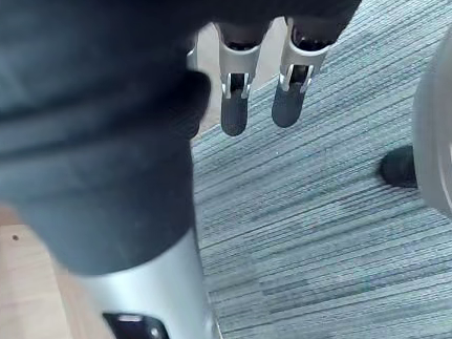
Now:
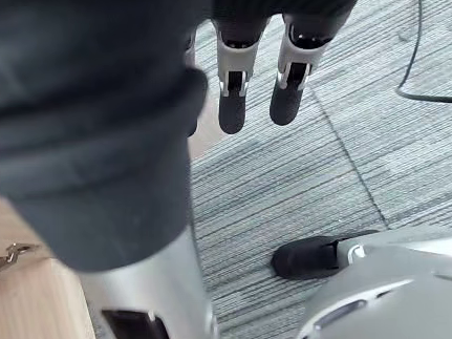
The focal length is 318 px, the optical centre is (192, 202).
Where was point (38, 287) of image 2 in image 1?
hidden
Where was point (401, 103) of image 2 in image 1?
out of view
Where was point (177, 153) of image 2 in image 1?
on the gripper
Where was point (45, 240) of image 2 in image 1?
on the gripper
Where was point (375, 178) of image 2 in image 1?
out of view
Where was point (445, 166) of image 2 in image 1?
out of view
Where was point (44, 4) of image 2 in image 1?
on the gripper
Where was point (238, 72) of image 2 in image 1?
on the gripper
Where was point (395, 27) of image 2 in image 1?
out of view
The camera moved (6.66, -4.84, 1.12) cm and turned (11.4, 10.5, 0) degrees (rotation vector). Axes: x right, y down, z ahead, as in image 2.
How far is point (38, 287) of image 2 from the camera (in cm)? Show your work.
Same point in image 1: hidden, so can't triangulate
Depth by eye ~ 62.5 cm
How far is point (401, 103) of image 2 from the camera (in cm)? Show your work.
Same point in image 1: out of view, so can't triangulate
Depth by eye ~ 55.3 cm
